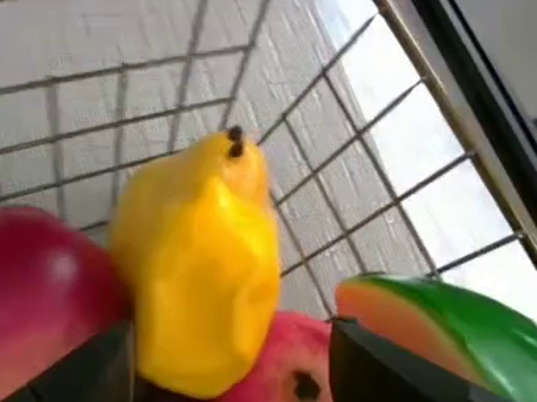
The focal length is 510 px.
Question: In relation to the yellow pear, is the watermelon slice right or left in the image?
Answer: Right

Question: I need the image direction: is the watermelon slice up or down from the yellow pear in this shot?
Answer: Down

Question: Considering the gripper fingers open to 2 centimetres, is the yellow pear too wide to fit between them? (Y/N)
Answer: Y

